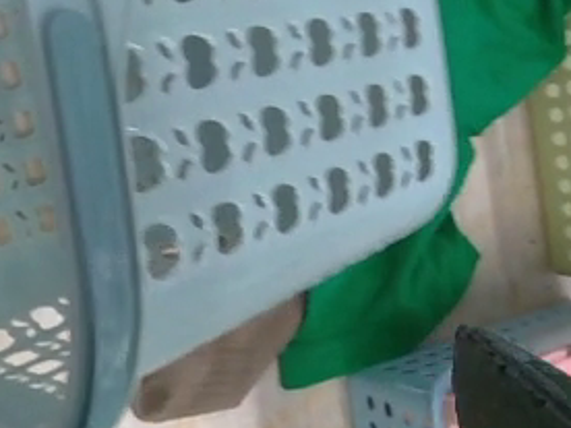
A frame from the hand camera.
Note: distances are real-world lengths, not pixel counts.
The segment joining the point at (x=218, y=273) and the point at (x=166, y=69) has a length of 2.1 inches.
The point at (x=166, y=69) sits 7.9 inches from the camera.
In camera coordinates, the point at (x=209, y=267) has a depth of 8.3 inches.
Measured from the camera, the point at (x=218, y=273) is 8.4 inches away.
For the point at (x=253, y=96) versus the point at (x=249, y=375), the deeper object is the point at (x=249, y=375).
In this image, the depth of the point at (x=443, y=418) is roughly 15.0 inches.
